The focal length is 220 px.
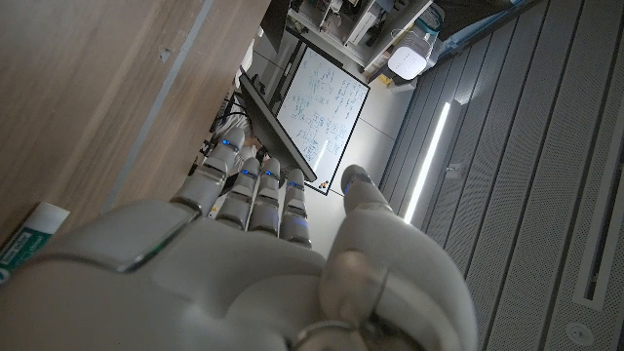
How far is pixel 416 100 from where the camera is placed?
265.9 centimetres

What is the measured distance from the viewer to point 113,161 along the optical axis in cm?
23.9

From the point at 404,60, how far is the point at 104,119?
236.8 cm

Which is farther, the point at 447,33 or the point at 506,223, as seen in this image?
the point at 447,33

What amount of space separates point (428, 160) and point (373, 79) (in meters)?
1.229

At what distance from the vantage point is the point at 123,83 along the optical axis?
206 millimetres

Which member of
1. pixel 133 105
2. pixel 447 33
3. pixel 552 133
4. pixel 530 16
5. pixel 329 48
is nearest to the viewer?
pixel 133 105

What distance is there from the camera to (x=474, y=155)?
1.635 m

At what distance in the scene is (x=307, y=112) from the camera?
223.0 centimetres

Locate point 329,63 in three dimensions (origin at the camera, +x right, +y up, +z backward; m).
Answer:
(0.229, 1.164, -2.327)

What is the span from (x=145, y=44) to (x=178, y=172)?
0.280 meters

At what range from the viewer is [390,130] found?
269.5 centimetres

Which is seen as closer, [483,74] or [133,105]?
[133,105]

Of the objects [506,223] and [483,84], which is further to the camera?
[483,84]

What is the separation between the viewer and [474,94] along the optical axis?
1880 millimetres

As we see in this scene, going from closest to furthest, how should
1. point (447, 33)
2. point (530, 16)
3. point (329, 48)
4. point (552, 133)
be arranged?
point (552, 133) < point (530, 16) < point (447, 33) < point (329, 48)

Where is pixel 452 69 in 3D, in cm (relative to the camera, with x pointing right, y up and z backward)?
(153.4, 108.5, -228.4)

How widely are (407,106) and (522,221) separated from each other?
6.274ft

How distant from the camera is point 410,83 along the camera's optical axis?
2.624m

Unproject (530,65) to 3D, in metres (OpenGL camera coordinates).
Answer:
(1.572, 0.748, -1.521)

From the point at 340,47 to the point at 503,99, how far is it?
1.630 meters

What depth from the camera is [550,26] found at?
4.946 ft

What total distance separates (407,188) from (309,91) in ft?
4.463
